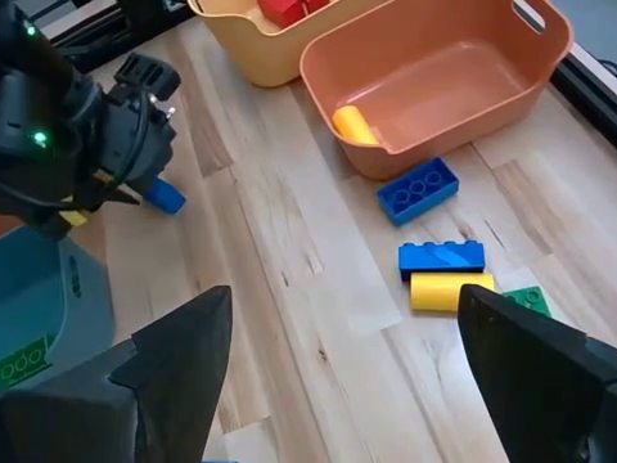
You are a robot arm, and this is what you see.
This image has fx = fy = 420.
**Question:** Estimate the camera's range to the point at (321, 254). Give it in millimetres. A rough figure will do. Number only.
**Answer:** 388

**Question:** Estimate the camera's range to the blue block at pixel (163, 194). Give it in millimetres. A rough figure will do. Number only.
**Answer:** 434

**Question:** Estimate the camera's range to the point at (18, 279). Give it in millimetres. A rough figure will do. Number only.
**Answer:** 437

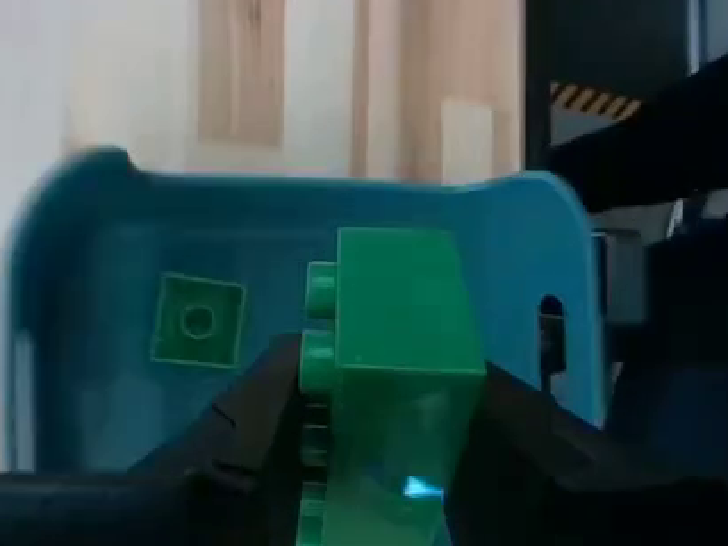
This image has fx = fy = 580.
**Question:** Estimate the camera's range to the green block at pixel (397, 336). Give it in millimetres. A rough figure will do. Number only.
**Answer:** 80

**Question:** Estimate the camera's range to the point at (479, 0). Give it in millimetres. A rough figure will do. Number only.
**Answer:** 312

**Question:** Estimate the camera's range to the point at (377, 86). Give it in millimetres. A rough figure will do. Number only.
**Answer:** 278

